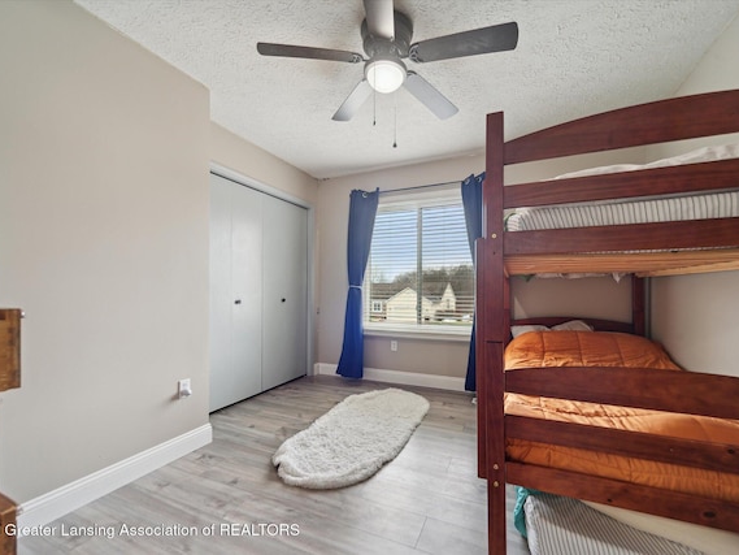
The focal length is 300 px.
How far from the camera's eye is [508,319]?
2.64 meters

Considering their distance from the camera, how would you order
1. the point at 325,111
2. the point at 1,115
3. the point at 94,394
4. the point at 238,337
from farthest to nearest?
the point at 238,337 → the point at 325,111 → the point at 94,394 → the point at 1,115

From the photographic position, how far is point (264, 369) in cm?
305

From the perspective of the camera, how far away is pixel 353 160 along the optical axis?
3.18 m

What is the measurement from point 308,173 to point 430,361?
8.27ft

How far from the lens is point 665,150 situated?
2.09 m

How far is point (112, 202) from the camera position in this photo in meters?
1.62

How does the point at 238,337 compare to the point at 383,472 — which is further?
the point at 238,337

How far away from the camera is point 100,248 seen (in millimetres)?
1571

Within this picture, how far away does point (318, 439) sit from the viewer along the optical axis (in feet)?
6.54

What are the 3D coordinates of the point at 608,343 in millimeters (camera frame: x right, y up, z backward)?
(1683, -466, -2064)

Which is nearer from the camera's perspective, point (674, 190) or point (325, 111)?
point (674, 190)

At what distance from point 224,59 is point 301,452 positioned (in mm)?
2392

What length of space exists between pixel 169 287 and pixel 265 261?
1221 millimetres

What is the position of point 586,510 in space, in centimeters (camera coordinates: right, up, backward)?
(74, -79, -100)

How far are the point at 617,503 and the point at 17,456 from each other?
223 centimetres

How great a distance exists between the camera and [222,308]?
104 inches

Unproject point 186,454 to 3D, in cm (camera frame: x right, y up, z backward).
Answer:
(-113, -110, -191)

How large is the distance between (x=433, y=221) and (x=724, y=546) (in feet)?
9.24

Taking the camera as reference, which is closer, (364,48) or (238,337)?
(364,48)

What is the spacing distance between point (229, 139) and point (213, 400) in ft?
7.17

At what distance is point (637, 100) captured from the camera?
2.07 metres

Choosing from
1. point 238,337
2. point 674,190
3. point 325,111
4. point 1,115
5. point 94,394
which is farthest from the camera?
point 238,337
